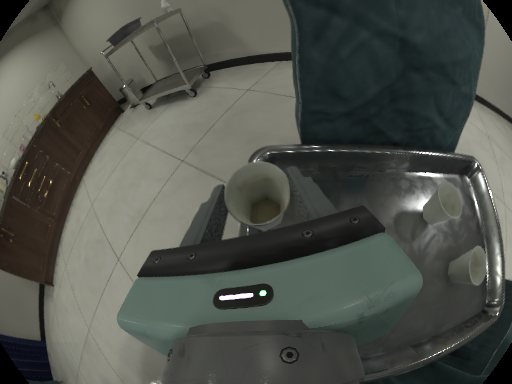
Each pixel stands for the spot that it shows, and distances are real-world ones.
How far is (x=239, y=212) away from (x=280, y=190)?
52 mm

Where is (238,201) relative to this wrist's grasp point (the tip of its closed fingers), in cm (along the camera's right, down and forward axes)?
(-2.1, 1.7, 1.5)

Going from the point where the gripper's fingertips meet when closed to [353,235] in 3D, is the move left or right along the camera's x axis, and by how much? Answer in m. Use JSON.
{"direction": "right", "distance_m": 0.035}

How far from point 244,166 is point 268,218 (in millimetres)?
79

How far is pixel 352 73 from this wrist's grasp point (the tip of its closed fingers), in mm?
218

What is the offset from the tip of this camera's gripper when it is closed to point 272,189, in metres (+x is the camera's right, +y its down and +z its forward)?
(0.019, 0.003, 0.028)

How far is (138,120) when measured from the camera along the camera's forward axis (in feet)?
5.32

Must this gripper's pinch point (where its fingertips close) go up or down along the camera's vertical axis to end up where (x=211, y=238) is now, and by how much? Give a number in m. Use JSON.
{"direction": "down", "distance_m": 0.038}

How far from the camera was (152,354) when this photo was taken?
0.56 meters

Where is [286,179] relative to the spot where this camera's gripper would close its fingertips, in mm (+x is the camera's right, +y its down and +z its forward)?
(28, -6, -18)

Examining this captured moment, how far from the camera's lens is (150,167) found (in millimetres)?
1160

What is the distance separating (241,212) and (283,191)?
53 mm

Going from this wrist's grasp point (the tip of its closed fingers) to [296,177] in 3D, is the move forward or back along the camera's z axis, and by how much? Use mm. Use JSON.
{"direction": "back", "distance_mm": 39}

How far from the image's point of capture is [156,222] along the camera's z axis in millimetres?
926

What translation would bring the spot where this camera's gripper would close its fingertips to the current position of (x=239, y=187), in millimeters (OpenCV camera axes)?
(-19, 1, 12)

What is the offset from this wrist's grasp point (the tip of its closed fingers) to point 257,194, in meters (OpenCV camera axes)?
(0.001, 0.009, 0.040)

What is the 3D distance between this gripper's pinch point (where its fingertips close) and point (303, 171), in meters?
0.17

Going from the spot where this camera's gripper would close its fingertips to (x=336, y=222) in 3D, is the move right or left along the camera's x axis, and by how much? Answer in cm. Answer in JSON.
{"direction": "right", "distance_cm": 3.2}

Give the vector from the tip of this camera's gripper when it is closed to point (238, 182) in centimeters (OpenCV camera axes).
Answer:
(-2.0, -0.4, 0.6)

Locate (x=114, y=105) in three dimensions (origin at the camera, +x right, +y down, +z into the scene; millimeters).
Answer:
(-1996, -1220, 1755)
